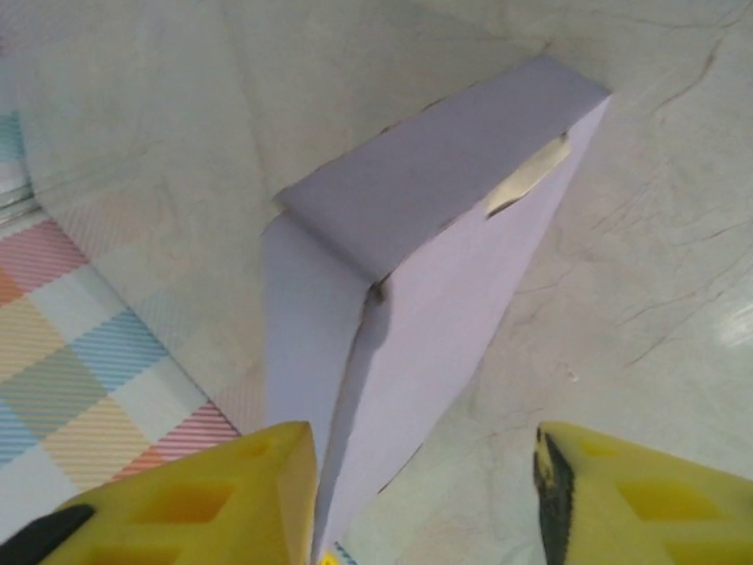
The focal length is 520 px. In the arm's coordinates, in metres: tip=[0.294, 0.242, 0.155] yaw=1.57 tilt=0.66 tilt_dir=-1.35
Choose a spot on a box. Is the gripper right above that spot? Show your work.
Box: at (399, 248)
Spot straight below the gripper: (658, 170)
Gap right in the image: about -0.022 m
Gap up in the image: about 0.022 m (measured in the arm's xy plane; from this camera angle, the point appears below the landing spot)
Image right, in the arm's axes = (cos(yaw), sin(yaw)) = (cos(1.57), sin(1.57)) = (0.001, 1.000)
Image up, in the arm's axes = (-sin(yaw), cos(yaw)) = (-1.000, 0.001)
Move = gap right * image right + gap up * image up = -0.022 * (0.001, 1.000) + 0.022 * (-1.000, 0.001) = (-0.022, -0.022) m
Target = tip + move = (0.294, 0.242) + (-0.022, -0.022) = (0.272, 0.220) m
Distance to move = sqrt((-0.022)^2 + (-0.022)^2) = 0.031 m
Lined up (within 0.02 m)? 0.031 >= 0.02, so no
